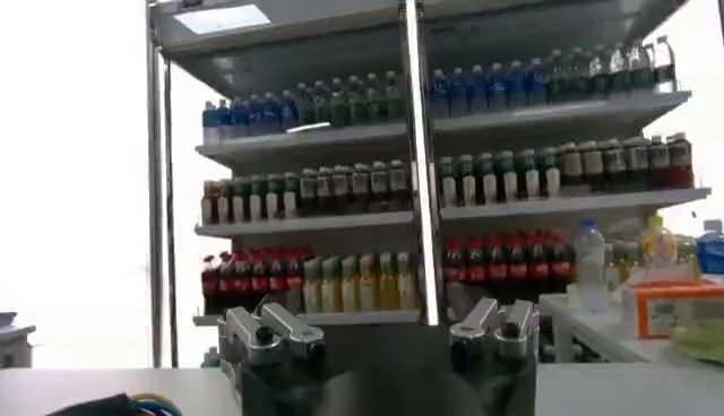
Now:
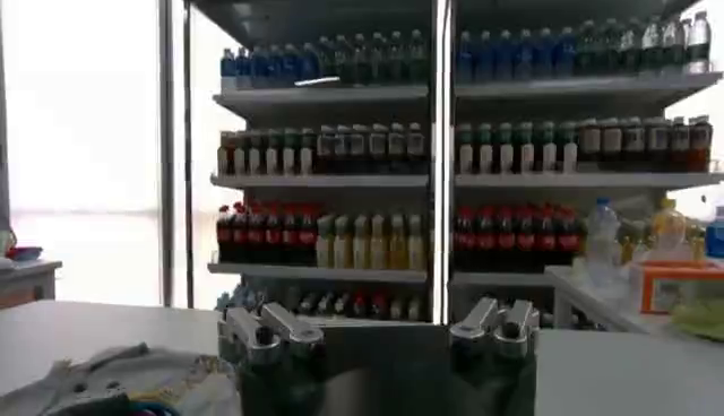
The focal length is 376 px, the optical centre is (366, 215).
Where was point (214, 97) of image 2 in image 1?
[197, 148]
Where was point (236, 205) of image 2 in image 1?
[223, 254]
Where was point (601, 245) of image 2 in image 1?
[592, 269]
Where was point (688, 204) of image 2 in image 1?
[678, 221]
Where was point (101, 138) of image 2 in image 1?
[89, 196]
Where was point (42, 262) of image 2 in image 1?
[15, 328]
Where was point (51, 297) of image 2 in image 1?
[25, 365]
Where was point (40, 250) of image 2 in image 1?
[13, 315]
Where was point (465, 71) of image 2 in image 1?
[441, 106]
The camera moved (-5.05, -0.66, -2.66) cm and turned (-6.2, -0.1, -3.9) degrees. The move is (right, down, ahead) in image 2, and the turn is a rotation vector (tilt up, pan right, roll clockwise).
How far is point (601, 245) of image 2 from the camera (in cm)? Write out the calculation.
Same point in image 1: (592, 269)
Lens distortion: small
Without the rotation = (592, 269) rotated by (6.2, 0.1, 3.9) degrees = (587, 243)
Shift in x = 587 - 601 = -14 px
Pixels from centre = 587 - 366 = 221 px
Depth = (focal length * move right - pixels from centre * move ahead) / shift = (376 * (-5.05) - 221 * (-2.66)) / (-14) = (-1898.8 - (-587.86)) / (-14) = -1310.94 / (-14) = 93.6 cm
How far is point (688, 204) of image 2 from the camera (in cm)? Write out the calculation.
Same point in image 1: (678, 221)
Lens distortion: small
Without the rotation = (678, 221) rotated by (6.2, 0.1, 3.9) degrees = (680, 202)
Shift in x = 680 - 688 = -8 px, too small to triangulate
Depth by eye: about 156.4 cm
